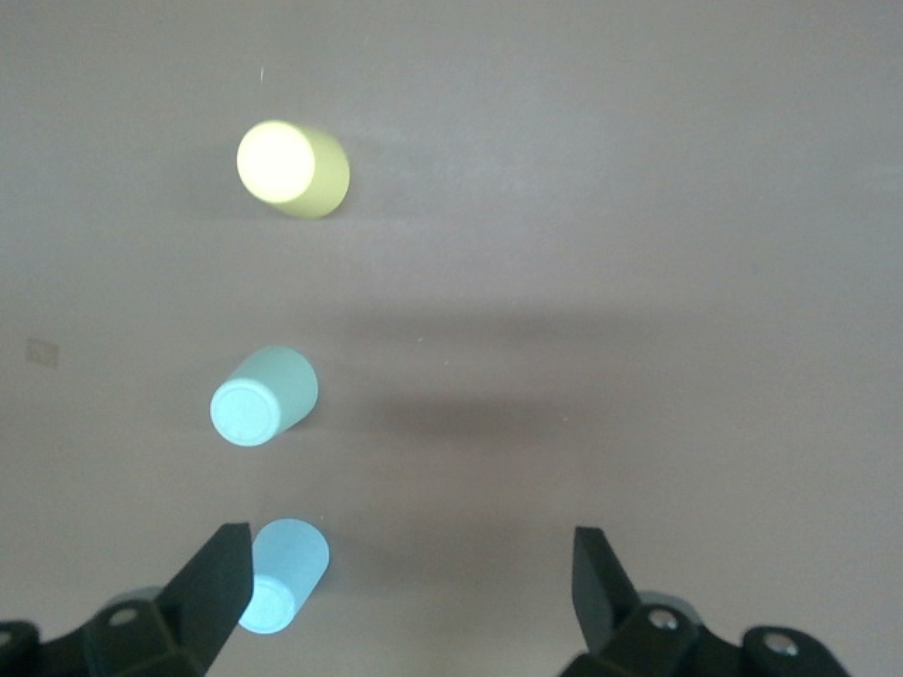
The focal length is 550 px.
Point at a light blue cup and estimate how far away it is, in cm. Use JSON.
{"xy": [271, 391], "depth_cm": 42.8}
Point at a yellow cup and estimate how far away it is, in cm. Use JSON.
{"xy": [292, 168], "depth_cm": 39.1}
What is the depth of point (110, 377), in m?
0.510
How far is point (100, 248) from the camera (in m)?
0.486
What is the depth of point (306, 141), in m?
0.391
